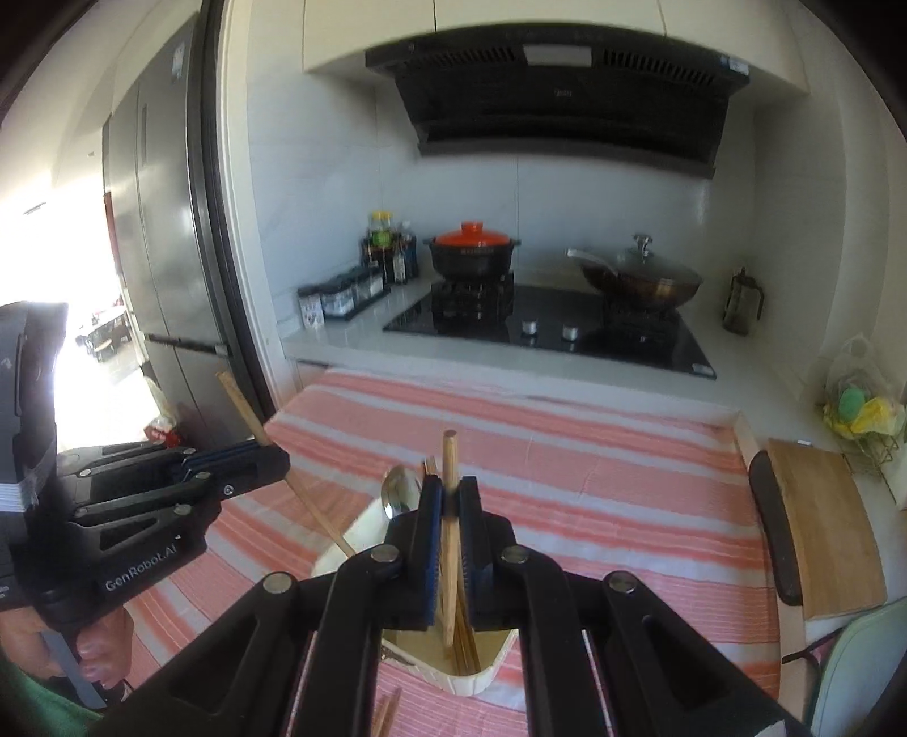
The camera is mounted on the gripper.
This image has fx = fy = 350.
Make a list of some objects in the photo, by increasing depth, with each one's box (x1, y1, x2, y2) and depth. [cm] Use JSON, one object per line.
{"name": "black pot with orange lid", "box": [426, 222, 520, 281], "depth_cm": 76.8}
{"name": "seasoning jar", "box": [297, 286, 324, 329], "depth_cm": 78.3}
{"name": "seasoning jar", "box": [320, 277, 355, 317], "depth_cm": 83.5}
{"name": "black gas stove", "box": [384, 274, 716, 379], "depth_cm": 84.9}
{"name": "seasoning jar", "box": [345, 266, 372, 306], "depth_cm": 91.4}
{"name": "seasoning jar", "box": [367, 264, 385, 297], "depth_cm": 98.9}

